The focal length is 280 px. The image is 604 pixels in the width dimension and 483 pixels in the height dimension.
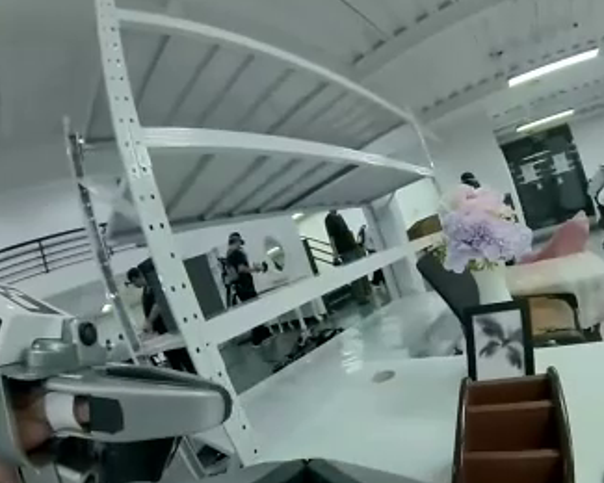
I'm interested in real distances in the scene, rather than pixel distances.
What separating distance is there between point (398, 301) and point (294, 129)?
138.6 centimetres

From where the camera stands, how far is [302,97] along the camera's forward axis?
1385mm

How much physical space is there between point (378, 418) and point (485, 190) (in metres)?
0.484

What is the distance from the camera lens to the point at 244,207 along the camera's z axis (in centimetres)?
135.8

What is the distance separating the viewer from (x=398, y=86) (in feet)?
11.026

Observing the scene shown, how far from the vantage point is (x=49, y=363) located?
0.125 m

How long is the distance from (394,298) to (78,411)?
7.781 feet

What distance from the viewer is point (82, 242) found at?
13.718 ft

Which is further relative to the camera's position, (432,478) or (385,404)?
(385,404)

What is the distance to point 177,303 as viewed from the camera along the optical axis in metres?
0.480

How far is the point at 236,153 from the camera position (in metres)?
0.759

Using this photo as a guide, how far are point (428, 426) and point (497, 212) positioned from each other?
393 millimetres

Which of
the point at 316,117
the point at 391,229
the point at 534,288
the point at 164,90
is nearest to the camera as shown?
the point at 164,90

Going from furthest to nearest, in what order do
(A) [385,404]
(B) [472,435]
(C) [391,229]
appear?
1. (C) [391,229]
2. (A) [385,404]
3. (B) [472,435]

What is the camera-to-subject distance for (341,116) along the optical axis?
1684 mm

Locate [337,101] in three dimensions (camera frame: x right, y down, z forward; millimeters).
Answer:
(181, -756, 1509)

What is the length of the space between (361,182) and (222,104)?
815 mm

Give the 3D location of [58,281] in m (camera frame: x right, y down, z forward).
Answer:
(-3.929, 0.400, 3.753)

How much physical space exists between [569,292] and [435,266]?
0.709 m

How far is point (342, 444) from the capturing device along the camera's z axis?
38.0cm

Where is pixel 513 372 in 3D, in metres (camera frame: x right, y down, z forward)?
(0.344, 0.189, 0.349)

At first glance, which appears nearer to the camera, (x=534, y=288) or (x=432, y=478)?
(x=432, y=478)

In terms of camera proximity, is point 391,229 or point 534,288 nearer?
point 534,288
